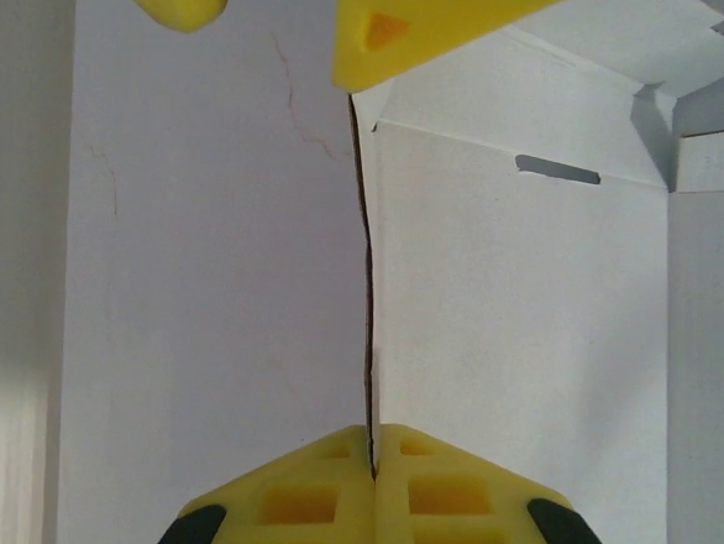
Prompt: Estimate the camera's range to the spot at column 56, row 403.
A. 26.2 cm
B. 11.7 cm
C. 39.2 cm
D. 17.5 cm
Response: C.

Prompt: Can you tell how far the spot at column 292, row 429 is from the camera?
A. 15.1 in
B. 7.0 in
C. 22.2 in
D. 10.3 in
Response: D.

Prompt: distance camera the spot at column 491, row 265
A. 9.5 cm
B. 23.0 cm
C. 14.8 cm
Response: C.

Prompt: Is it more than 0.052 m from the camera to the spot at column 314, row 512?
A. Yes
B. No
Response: A.

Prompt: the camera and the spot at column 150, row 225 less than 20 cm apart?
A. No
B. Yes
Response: A.

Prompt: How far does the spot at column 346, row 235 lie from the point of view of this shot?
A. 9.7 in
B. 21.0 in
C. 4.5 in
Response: A.

